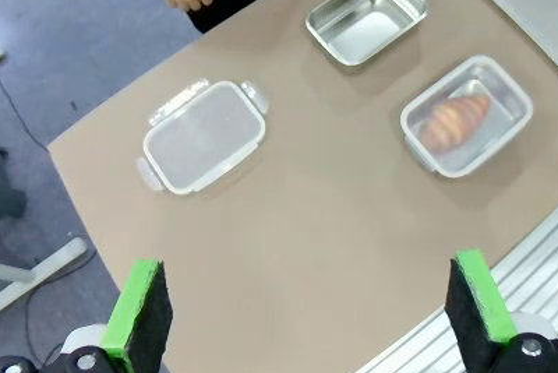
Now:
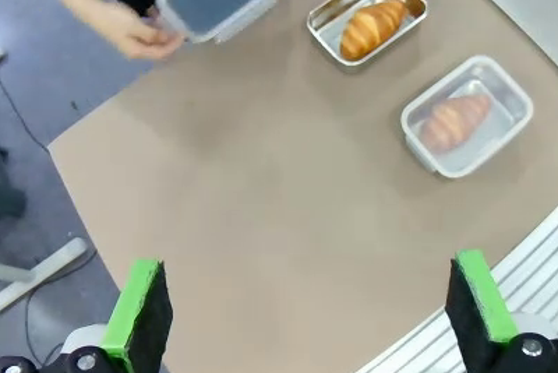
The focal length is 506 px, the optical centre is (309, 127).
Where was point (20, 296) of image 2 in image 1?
[20, 296]
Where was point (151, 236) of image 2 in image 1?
[151, 236]
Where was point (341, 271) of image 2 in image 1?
[340, 271]
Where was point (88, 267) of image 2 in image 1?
[88, 267]
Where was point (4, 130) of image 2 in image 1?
[4, 130]
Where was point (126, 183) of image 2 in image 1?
[126, 183]
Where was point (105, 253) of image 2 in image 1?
[104, 253]
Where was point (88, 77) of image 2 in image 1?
[88, 77]
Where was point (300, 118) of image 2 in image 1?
[300, 117]
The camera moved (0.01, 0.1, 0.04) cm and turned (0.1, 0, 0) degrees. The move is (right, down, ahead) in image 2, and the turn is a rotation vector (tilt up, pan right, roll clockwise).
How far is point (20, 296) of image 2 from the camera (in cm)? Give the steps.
Same point in image 1: (20, 296)
Lens distortion: too large to triangulate
Depth ≈ 159.6 cm
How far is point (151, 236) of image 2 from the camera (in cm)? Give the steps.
Same point in image 1: (151, 236)
Lens distortion: too large to triangulate
Depth ≈ 75.0 cm
